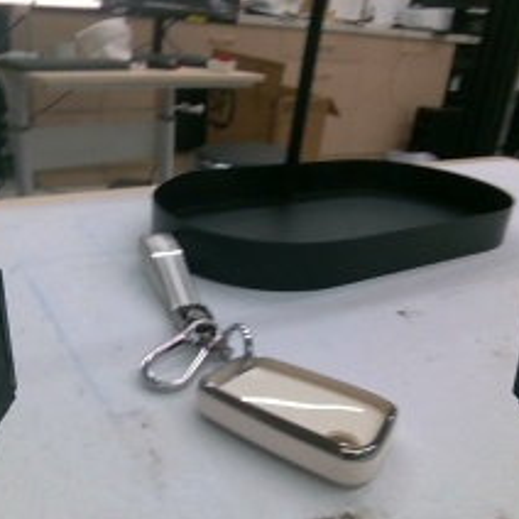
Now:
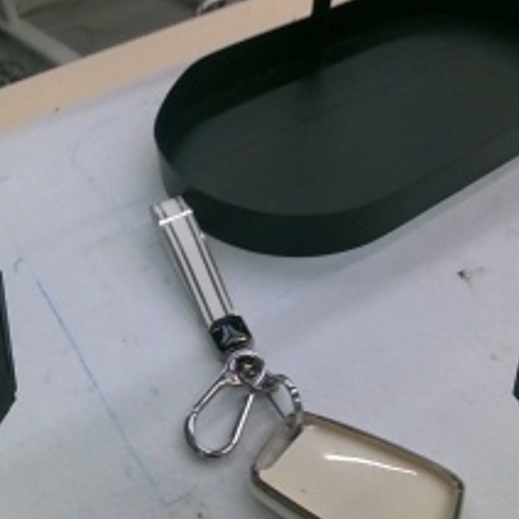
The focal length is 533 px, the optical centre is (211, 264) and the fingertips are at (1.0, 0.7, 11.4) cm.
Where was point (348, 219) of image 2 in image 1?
[311, 255]
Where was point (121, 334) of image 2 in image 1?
[95, 314]
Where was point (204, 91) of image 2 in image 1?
[196, 199]
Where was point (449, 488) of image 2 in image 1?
[382, 413]
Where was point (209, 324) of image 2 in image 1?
[176, 308]
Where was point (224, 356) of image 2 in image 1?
[186, 325]
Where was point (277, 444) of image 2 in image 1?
[228, 374]
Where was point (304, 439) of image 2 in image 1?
[252, 374]
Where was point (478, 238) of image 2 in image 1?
[416, 296]
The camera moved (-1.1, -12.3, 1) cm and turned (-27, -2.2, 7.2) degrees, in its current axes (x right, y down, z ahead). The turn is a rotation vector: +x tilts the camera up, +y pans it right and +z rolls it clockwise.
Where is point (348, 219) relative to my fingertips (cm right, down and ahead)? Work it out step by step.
Same point in image 1: (311, 255)
Lens distortion: small
Without the rotation = (311, 255) rotated by (27, 2.2, -7.2) degrees = (328, -37)
Shift in y = -37 - 219 = -256 px
Pixels from centre = -37 - 264 = -301 px
Depth = (focal length · move down - pixels from centre · move ahead) / shift = (533 · (-12.3) - (-301) · 1) / (-256) = (-6555.9 - (-301)) / (-256) = -6254.9 / (-256) = 24.4 cm
Right of the camera = (x - centre x) · depth / focal length = (348 - 211) · 24.4 / 533 = 6.3 cm
Down from the camera = (y - centre y) · depth / focal length = (219 - 264) · 24.4 / 533 = -2.1 cm
From the fingertips = (right, down, depth) - fingertips = (6.3, -2.1, 24.4) - (1.0, 0.7, 11.4) = (5.3, -2.8, 13.0) cm
Between the fingers? no
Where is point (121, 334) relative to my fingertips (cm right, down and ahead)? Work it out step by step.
Same point in image 1: (95, 314)
Lens distortion: small
Without the rotation = (95, 314) rotated by (27, 2.2, -7.2) degrees = (101, 68)
Shift in y = 68 - 334 = -266 px
Pixels from centre = 68 - 264 = -196 px
Depth = (focal length · move down - pixels from centre · move ahead) / shift = (533 · (-12.3) - (-196) · 1) / (-266) = (-6555.9 - (-196)) / (-266) = -6359.9 / (-266) = 23.9 cm
Right of the camera = (x - centre x) · depth / focal length = (121 - 211) · 23.9 / 533 = -4.0 cm
Down from the camera = (y - centre y) · depth / focal length = (334 - 264) · 23.9 / 533 = 3.1 cm
From the fingertips = (right, down, depth) - fingertips = (-4.0, 3.1, 23.9) - (1.0, 0.7, 11.4) = (-5.0, 2.4, 12.5) cm
Between the fingers? no
